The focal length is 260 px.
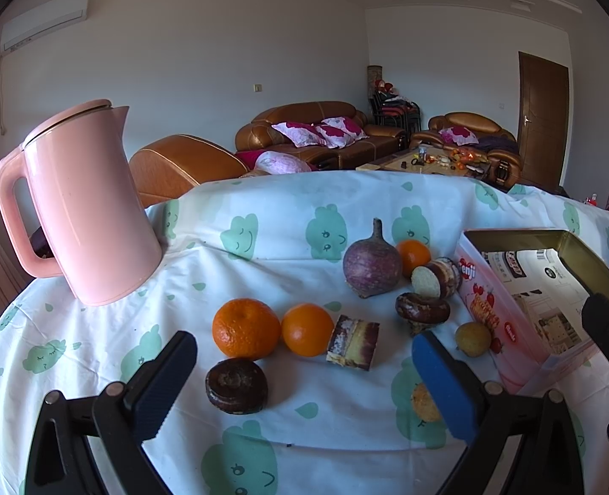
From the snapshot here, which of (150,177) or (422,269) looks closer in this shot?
(422,269)

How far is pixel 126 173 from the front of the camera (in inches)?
9.45

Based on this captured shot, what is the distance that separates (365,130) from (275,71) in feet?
4.745

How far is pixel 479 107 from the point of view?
2.924 m

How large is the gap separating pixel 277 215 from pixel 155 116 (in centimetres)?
221.8

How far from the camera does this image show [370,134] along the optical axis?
315.8 cm

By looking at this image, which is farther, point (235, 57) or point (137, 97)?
point (235, 57)

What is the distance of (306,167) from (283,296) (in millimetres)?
1265

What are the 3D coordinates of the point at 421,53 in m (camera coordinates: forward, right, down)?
(3.057, 1.909, -3.205)

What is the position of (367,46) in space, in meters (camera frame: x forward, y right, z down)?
(3.504, 1.111, -3.603)

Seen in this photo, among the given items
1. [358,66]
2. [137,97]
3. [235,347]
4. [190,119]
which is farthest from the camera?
[358,66]

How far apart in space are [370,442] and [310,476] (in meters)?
0.039

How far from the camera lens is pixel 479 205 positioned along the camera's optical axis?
0.838ft

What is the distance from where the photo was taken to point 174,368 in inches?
3.16

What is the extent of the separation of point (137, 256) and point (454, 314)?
1.079 feet

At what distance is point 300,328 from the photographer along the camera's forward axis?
162mm

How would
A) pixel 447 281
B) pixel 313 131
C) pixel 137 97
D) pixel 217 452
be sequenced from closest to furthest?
pixel 217 452
pixel 447 281
pixel 137 97
pixel 313 131

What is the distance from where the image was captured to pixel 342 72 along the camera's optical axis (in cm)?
327.1

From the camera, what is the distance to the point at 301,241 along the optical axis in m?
0.282

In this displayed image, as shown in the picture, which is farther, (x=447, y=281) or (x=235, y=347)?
(x=447, y=281)

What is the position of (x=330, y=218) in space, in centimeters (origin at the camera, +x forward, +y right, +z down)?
(28.0, 2.8, -3.1)

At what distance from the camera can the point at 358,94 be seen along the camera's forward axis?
3683mm

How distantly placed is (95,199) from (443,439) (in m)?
0.351
